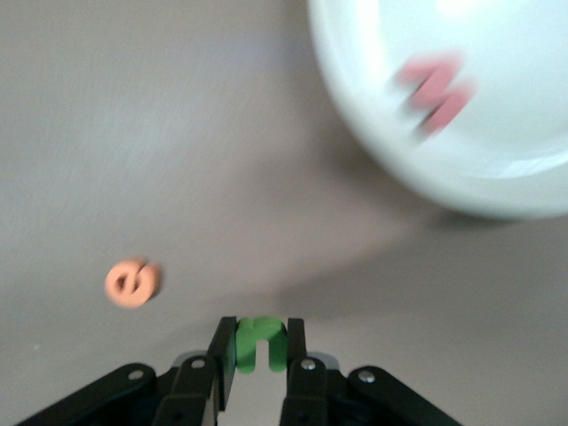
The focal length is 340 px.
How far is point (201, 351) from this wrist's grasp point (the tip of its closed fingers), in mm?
57

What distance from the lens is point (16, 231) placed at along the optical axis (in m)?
0.19

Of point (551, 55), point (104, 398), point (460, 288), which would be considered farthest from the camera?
point (460, 288)

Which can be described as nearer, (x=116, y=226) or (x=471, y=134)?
(x=471, y=134)

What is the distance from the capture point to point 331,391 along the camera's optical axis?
4.25 inches

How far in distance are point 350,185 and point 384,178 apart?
1.8cm

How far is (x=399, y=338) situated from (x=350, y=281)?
4.6cm

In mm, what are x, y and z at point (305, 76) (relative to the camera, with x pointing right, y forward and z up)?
(10, 169, 68)

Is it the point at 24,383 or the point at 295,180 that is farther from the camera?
the point at 24,383

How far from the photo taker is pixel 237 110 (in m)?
0.17

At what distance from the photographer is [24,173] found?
182mm

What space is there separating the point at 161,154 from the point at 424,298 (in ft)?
0.54

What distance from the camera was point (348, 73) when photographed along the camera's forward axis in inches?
5.81

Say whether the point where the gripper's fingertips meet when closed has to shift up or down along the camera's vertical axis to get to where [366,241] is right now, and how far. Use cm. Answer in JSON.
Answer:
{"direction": "up", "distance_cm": 4.5}

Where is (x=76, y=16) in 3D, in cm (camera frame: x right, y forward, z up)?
(-10.2, 16.6, 9.7)

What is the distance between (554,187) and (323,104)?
0.389 feet

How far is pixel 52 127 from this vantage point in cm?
17.7

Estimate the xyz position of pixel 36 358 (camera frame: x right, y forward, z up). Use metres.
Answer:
(-0.150, 0.205, -0.087)

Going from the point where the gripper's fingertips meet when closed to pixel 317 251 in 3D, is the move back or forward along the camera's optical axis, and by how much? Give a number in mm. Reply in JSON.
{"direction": "forward", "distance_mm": 24}

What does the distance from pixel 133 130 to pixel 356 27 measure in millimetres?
120

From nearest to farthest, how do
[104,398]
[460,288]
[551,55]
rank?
[104,398] → [551,55] → [460,288]

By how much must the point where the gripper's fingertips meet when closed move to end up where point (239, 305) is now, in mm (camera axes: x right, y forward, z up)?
(-16, 32, 8)

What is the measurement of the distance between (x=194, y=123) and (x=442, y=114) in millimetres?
122

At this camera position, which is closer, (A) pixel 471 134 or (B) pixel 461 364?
(A) pixel 471 134

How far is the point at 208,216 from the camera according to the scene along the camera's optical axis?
0.18 m

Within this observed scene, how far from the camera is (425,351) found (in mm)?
199

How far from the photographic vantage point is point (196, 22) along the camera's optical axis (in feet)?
0.54
